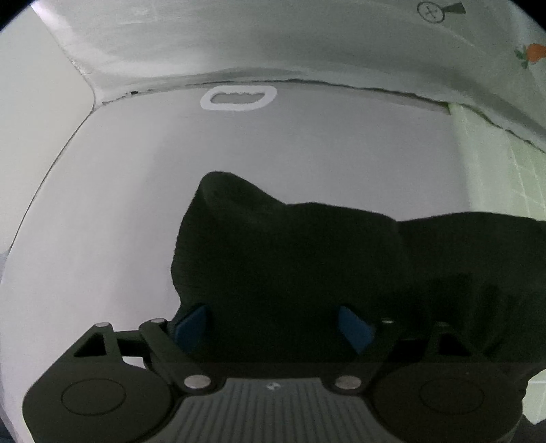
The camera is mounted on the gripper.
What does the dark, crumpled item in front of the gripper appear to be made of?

It appears to be made of fabric.

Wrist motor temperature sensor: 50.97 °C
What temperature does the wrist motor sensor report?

The wrist motor sensor reports a temperature of 50.97 °C.

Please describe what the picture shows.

The picture shows a two-fingered gripper positioned over a crumpled black cloth lying on a pale grey surface, with a lighter patterned material along the top.

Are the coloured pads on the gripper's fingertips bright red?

No, the pads on the gripper's fingertips are blue rather than red.

Tell me how much more distant the spot at pixel (270, 169) is than the black cloth at (307, 266). Answer in mm.

About 54 millimetres further away.

